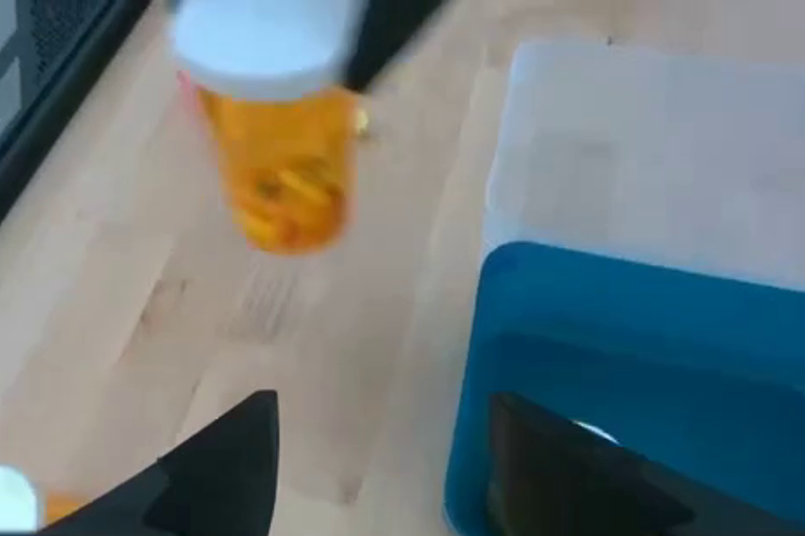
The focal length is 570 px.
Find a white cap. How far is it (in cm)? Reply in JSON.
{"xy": [262, 49], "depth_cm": 11.7}
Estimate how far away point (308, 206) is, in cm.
16.2
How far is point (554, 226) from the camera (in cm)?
31.9
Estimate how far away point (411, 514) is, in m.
0.256
